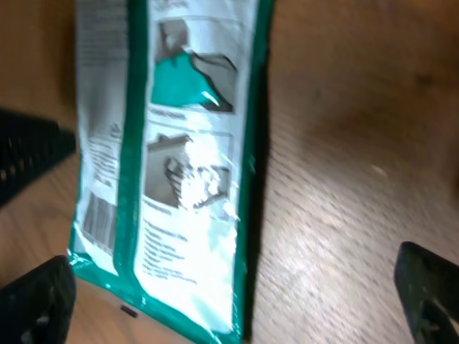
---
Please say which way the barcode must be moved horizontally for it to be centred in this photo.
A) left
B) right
B
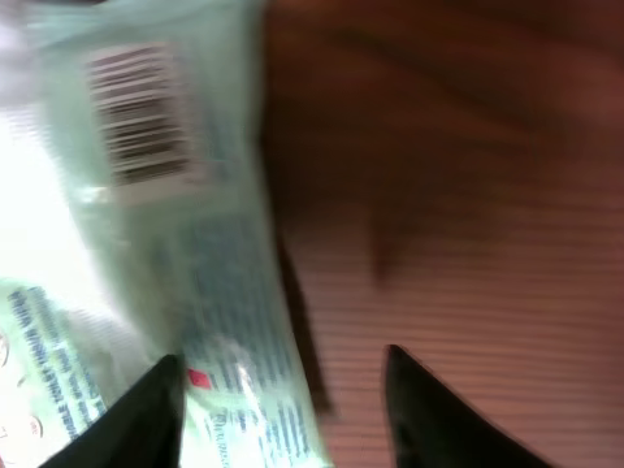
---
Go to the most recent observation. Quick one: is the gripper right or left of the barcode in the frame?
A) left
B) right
B
